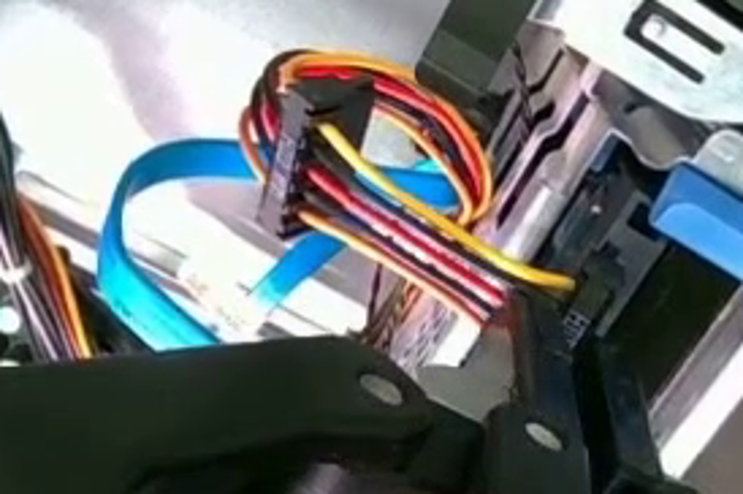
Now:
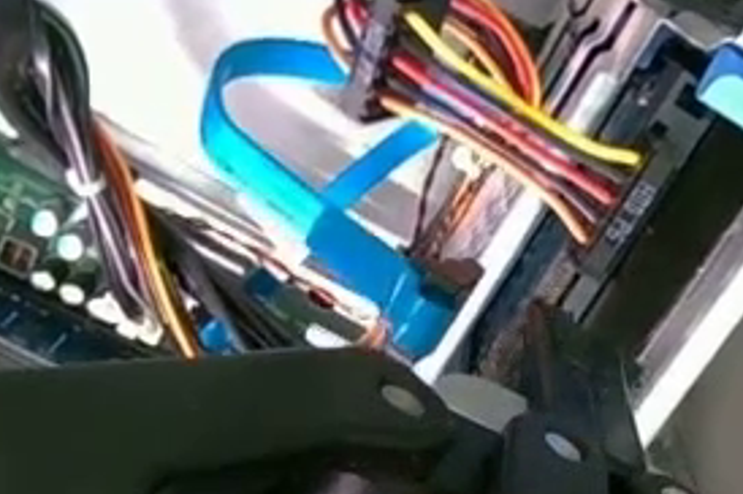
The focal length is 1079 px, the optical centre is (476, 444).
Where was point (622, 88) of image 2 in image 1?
[573, 192]
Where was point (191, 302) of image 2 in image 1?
hidden
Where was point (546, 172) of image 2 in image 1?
[477, 299]
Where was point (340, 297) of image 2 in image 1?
hidden
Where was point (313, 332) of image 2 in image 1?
hidden
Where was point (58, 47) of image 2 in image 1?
out of view
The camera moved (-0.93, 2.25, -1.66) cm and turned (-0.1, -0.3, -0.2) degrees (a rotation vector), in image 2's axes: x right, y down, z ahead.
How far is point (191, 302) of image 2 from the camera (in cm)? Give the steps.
In image 1: hidden, so can't triangulate
Depth ≈ 28.6 cm
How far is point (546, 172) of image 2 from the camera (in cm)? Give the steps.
In image 1: (477, 299)
Lens distortion: small
Corrected for the turn = (477, 299) rotated by (0.1, 0.3, 0.2) degrees = (483, 297)
Shift in y = 297 - 172 = 125 px
Pixels from centre = 297 - 444 = -147 px
Depth = (focal length · move down - pixels from centre · move ahead) / shift = (1079 · 2.25 - (-147) · (-1.66)) / 125 = (2427.75 - 244.02) / 125 = 2183.73 / 125 = 17.5 cm
